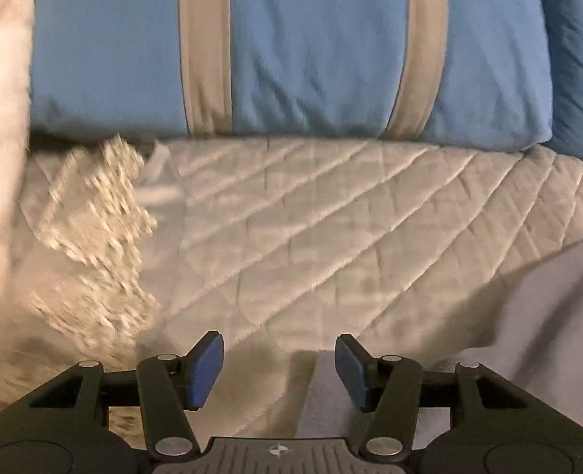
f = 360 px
depth of the point at [241, 354]
about 0.180 m

In terms of distance to the camera, which is greater: the point at [255, 376] or the point at [236, 50]?
the point at [236, 50]

the depth at the point at [288, 86]?
about 0.285 m

How much farther away does the point at [581, 206] sit than the point at [537, 332]?
about 0.099 m

How far apart, point to point, are the point at [537, 332] and the point at [255, 376]?
about 0.176 m

How far does the point at [55, 123] lie from the point of view of this shot?
about 0.257 m

